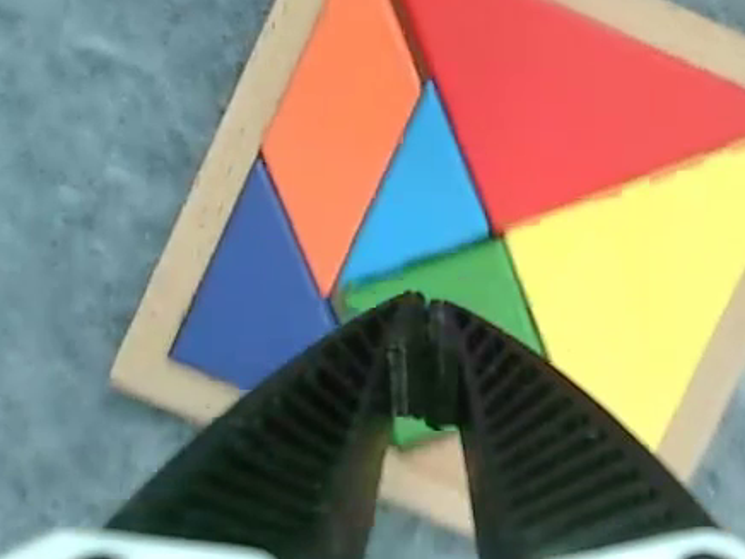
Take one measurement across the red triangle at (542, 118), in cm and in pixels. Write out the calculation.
Real span ≈ 4.7 cm
Opposite edges: (494, 226), (588, 19)
Apparent span = sqrt((588 - 494)^2 + (226 - 19)^2) = 227 px
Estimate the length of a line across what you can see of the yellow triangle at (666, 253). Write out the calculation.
Real span ≈ 3.9 cm
Opposite edges: (570, 206), (734, 287)
Apparent span = sqrt((734 - 570)^2 + (287 - 206)^2) = 183 px
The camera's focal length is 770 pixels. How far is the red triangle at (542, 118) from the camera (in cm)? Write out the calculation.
Distance = focal length * real span / apparent span = 770 * 4.7 / 227 = 15.9 cm
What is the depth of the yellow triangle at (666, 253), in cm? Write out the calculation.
Distance = focal length * real span / apparent span = 770 * 3.9 / 183 = 16.4 cm
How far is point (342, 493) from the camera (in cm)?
8.7
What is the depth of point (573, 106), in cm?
15.9
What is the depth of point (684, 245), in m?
0.16
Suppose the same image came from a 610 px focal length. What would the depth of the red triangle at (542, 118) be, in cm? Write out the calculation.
Distance = focal length * real span / apparent span = 610 * 4.7 / 227 = 12.6 cm
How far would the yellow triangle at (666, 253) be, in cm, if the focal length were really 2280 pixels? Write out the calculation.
Distance = focal length * real span / apparent span = 2280 * 3.9 / 183 = 48.6 cm
